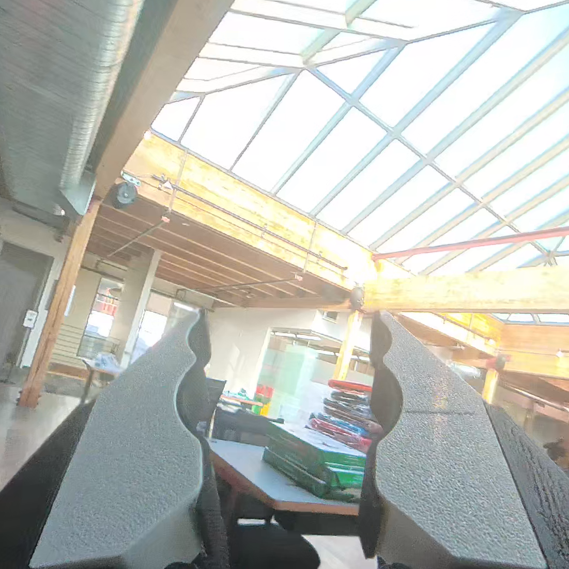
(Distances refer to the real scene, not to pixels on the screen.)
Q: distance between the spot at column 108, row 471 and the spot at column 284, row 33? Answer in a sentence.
The distance is about 586.6 cm.

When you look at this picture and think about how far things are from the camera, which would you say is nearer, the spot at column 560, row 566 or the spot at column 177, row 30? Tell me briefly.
Closer: the spot at column 560, row 566

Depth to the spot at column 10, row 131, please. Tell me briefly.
Depth: 366.5 cm.

